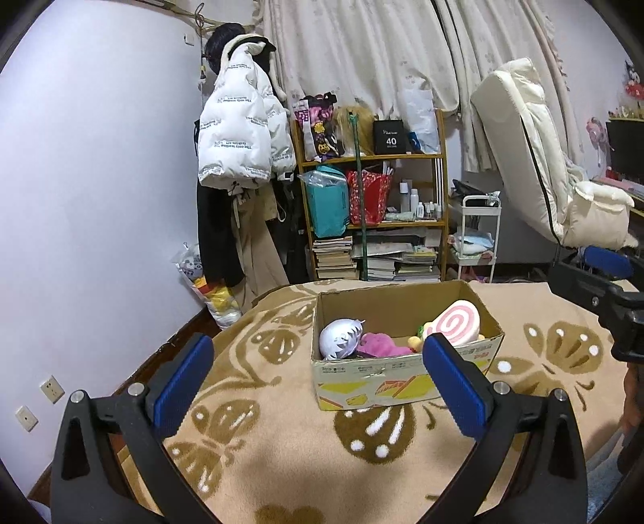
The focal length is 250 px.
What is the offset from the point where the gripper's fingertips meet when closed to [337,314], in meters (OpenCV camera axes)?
(0.030, 0.048, 0.267)

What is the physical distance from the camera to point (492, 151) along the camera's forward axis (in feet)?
3.153

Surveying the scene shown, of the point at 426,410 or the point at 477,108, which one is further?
the point at 477,108

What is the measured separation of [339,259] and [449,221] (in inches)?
23.77

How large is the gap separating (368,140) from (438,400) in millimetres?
1094

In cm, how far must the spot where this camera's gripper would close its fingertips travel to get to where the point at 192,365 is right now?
6.9

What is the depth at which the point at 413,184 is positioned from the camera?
4.103 feet

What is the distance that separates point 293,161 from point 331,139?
0.748 feet

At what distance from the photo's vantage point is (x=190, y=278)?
106.7 cm

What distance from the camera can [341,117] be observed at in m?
1.048

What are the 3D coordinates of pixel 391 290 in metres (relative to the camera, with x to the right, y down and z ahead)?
(0.114, 0.042, 0.376)

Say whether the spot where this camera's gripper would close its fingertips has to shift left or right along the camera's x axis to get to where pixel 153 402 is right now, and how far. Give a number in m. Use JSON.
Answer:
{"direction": "left", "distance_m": 0.051}

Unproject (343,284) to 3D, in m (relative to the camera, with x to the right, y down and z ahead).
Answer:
(0.069, 0.058, 0.670)

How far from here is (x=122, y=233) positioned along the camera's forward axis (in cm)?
81.2

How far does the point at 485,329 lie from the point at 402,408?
0.162 metres

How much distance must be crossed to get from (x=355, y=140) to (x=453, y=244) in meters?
0.666

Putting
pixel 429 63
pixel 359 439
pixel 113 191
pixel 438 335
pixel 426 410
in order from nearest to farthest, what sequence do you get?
1. pixel 438 335
2. pixel 359 439
3. pixel 426 410
4. pixel 113 191
5. pixel 429 63

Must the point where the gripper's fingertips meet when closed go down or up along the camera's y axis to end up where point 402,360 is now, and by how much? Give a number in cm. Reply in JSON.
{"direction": "down", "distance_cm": 7.2}

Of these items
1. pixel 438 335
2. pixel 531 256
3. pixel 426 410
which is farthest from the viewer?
pixel 531 256

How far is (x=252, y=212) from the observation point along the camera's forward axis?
1.124 m

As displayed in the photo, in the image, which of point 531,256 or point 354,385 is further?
point 531,256

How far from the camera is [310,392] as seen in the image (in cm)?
33.9

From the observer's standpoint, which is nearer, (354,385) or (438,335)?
(438,335)

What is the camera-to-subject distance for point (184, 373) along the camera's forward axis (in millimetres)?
74

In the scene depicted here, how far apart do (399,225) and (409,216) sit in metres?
0.082

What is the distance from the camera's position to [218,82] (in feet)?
2.569

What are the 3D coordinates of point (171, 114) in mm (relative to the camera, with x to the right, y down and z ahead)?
(-778, -784, 967)
